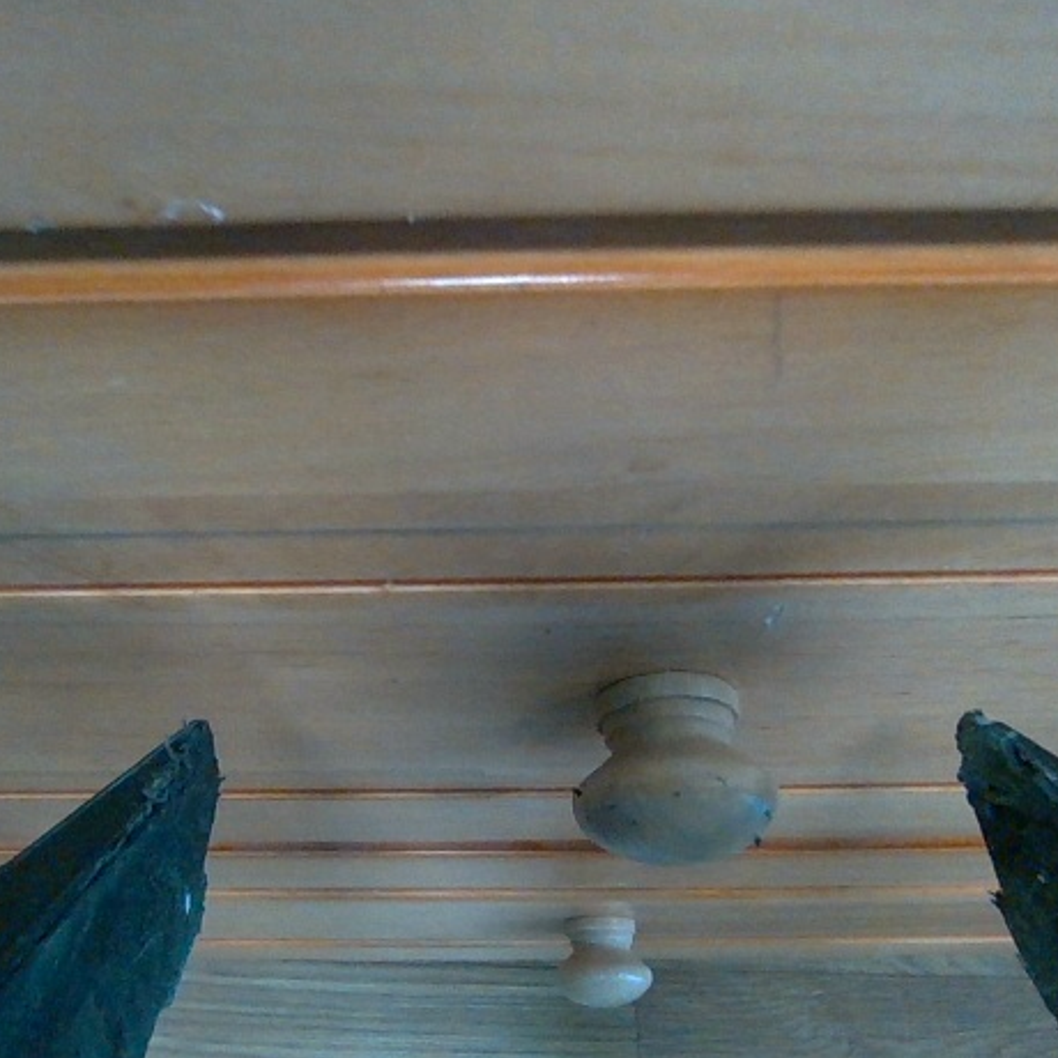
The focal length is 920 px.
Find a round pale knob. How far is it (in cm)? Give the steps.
Location: (603, 976)
Edge pixels: (564, 961), (642, 961)
Span in the image = 642 - 564 = 78 px
Physical span: about 2.0 cm
Distance from the camera = focal length * physical span / span in the image = 920 * 2.0 / 78 = 23.6 cm
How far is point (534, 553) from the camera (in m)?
0.083
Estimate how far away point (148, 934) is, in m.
0.083
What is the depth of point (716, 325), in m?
0.062
